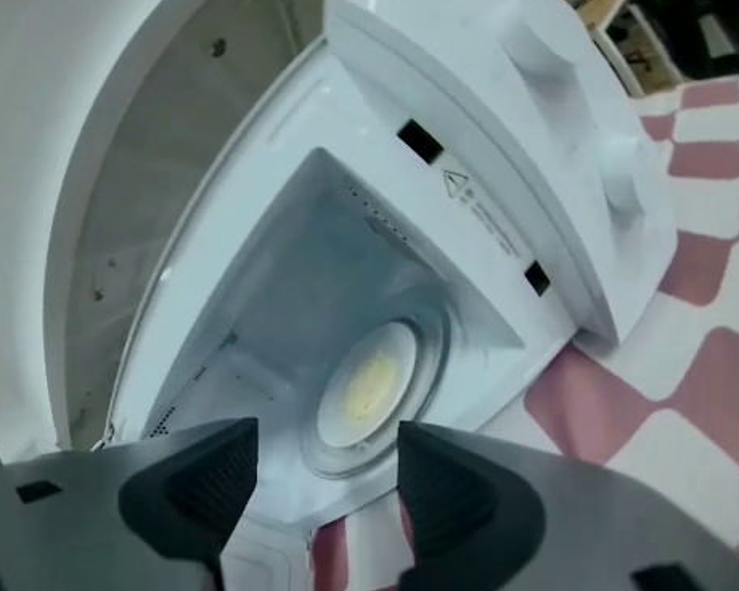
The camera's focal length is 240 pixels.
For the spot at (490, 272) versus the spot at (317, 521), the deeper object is the spot at (317, 521).
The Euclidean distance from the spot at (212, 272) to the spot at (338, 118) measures 3.9in.
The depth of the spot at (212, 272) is 4.3in.
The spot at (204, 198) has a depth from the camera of 3.9in.
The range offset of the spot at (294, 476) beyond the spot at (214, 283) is 4.8in.
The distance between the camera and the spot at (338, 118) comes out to 3.9in.
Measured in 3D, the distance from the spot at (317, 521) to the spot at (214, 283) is 10.2in.
